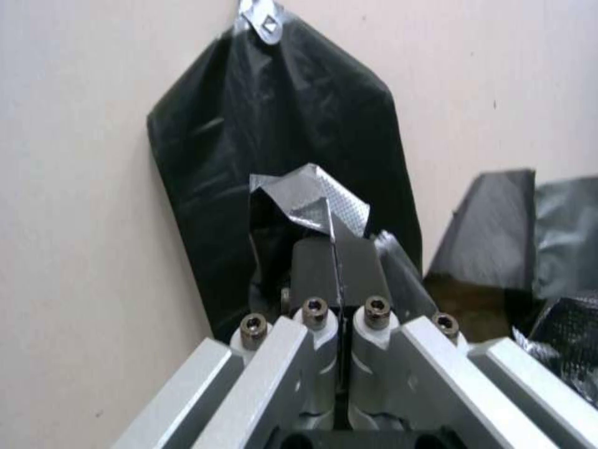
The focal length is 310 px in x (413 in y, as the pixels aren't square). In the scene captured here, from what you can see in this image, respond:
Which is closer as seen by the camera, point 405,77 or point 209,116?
point 209,116

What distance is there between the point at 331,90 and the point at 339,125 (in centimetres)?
3.5

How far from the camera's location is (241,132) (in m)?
0.347

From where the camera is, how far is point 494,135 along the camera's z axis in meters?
0.583

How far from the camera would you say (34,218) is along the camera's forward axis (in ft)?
1.046

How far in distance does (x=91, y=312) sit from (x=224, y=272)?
0.158 m

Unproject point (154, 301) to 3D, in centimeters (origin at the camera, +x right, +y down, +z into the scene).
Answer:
(-17.8, 7.1, 36.9)

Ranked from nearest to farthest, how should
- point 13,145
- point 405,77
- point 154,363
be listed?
point 13,145
point 154,363
point 405,77

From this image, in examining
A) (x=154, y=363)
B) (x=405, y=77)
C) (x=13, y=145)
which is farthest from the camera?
(x=405, y=77)

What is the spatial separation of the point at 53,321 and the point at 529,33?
2.784 ft

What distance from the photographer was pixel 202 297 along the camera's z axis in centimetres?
33.9

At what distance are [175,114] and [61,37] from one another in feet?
0.423

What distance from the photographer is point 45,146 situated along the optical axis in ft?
1.040

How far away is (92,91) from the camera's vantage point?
328mm

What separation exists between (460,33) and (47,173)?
61.7 cm

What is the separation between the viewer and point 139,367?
36.9cm

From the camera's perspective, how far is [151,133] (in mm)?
328

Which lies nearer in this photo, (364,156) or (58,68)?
(58,68)

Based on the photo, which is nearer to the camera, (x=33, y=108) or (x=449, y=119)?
(x=33, y=108)

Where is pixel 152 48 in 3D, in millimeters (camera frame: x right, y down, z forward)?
(-169, -150, 345)

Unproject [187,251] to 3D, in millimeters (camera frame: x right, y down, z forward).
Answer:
(-124, 22, 334)

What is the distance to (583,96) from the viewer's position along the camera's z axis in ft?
2.236

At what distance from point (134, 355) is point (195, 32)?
0.299m
